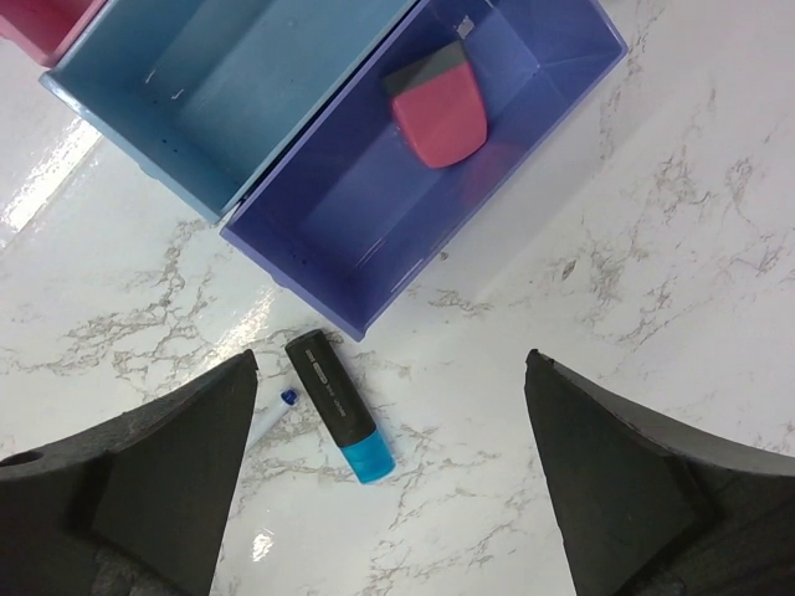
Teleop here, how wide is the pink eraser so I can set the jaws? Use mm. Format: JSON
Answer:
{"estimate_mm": 43}
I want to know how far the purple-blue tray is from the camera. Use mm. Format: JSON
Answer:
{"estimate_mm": 267}
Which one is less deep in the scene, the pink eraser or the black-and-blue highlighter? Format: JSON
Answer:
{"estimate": "pink eraser"}
